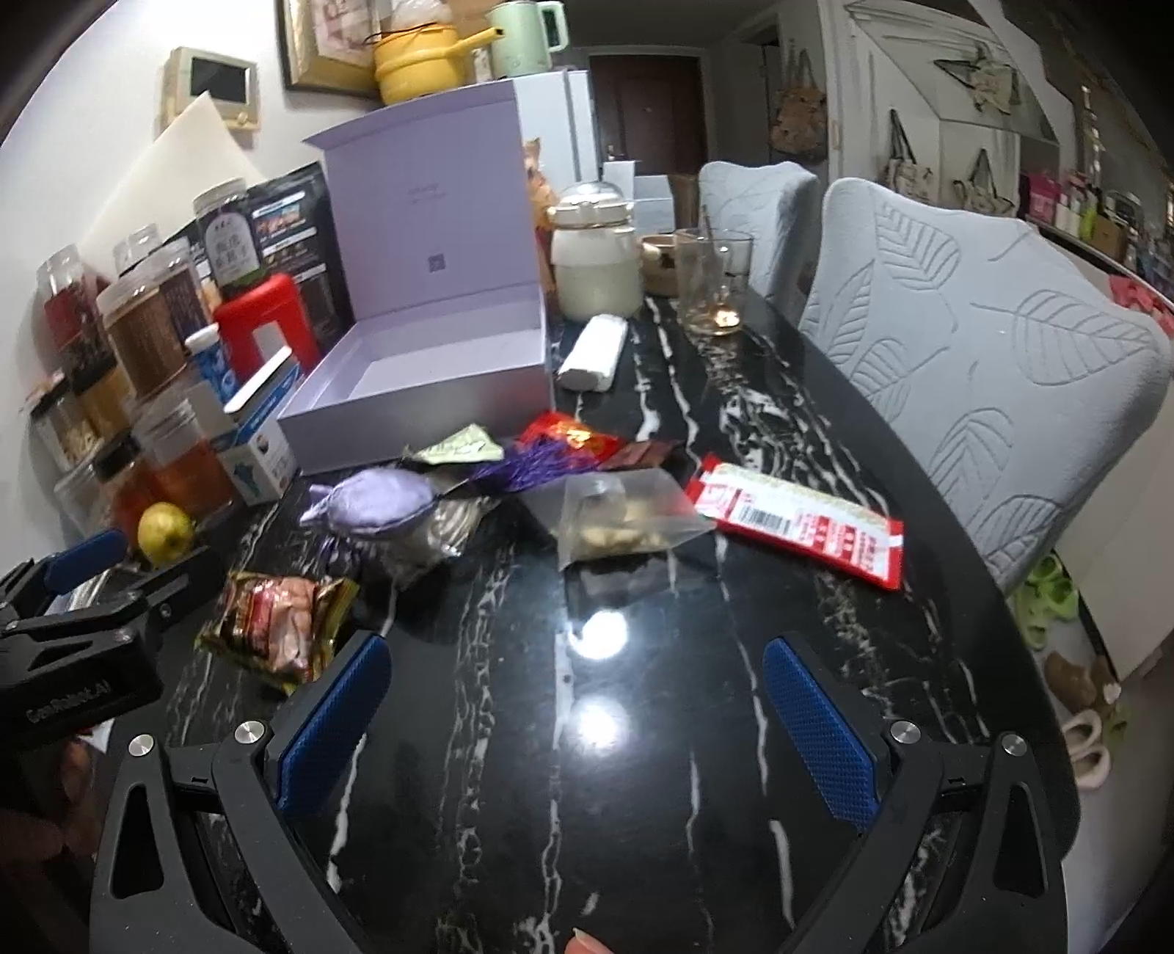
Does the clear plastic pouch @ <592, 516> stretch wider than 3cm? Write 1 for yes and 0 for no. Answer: 1
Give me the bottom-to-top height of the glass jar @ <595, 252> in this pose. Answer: I'd say 15.2cm.
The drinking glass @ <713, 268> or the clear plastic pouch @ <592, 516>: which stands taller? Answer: The drinking glass is taller.
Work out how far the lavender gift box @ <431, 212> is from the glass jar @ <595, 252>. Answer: About 18.4cm.
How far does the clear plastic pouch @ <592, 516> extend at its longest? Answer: around 7.7cm
